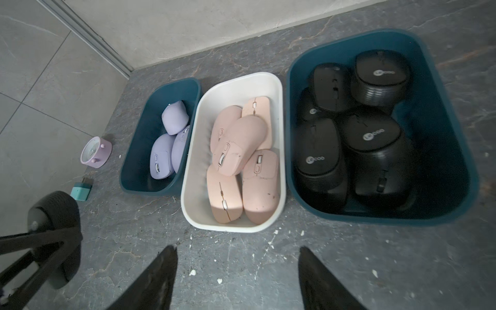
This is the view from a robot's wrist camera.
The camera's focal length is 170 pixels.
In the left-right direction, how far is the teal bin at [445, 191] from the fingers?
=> 20.8 centimetres right
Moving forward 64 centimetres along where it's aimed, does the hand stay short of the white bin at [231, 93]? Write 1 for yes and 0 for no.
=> 0
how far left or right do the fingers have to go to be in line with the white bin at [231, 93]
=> 1.7 centimetres left
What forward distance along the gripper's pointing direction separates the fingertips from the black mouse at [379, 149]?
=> 11.3 centimetres
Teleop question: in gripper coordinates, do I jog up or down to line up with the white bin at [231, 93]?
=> up
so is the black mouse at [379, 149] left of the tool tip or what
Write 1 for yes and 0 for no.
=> 0
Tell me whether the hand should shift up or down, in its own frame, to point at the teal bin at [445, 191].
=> down
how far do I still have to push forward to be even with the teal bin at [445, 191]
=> 8.2 centimetres
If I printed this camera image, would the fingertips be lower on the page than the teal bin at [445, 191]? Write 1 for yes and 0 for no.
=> 1
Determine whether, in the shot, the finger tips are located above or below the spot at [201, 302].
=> above
